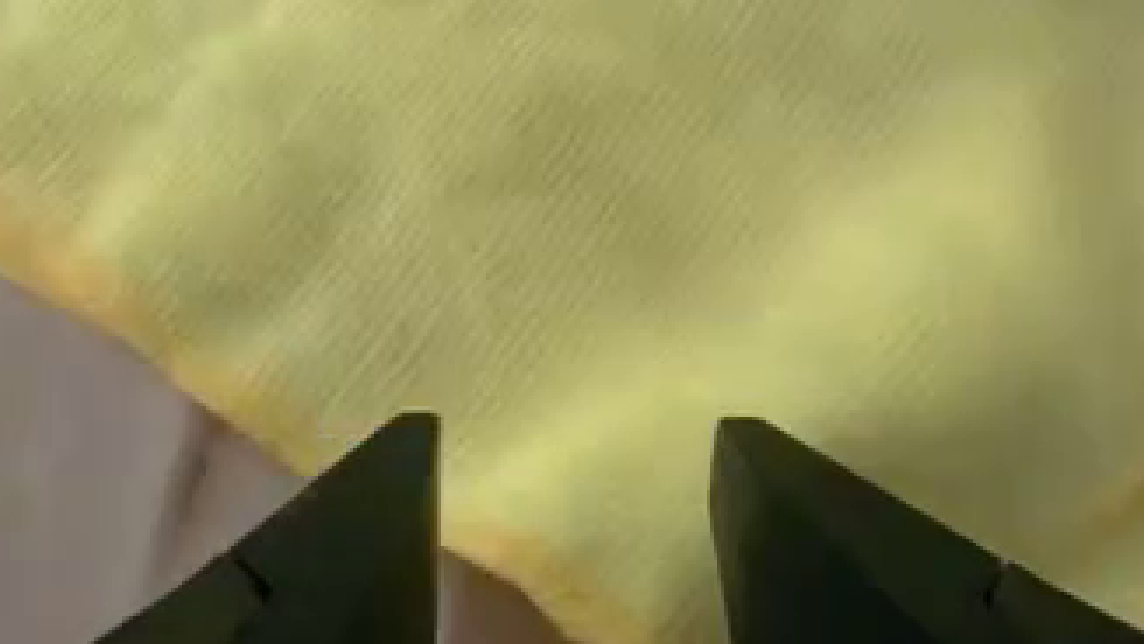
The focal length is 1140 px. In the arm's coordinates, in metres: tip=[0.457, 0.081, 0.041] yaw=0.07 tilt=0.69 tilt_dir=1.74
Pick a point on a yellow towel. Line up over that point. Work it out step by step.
Yellow towel: at (582, 75)
Spot straight below the gripper: (599, 519)
Offset right in the picture ≈ 0.000 m
Offset up in the picture ≈ 0.062 m
Picture right, in the arm's axes = (cos(yaw), sin(yaw)) = (cos(0.07), sin(0.07)) = (0.998, 0.070)
Picture up, in the arm's axes = (-sin(yaw), cos(yaw)) = (-0.070, 0.998)
Move = offset right * picture right + offset up * picture up = 0.000 * (0.998, 0.070) + 0.062 * (-0.070, 0.998) = (-0.004, 0.062) m
Target = tip + move = (0.457, 0.081) + (-0.004, 0.062) = (0.453, 0.143) m
Distance to move = sqrt((-0.004)^2 + 0.062^2) = 0.062 m
Lined up to begin with (within 0.02 m)? 0.062 >= 0.02, so no
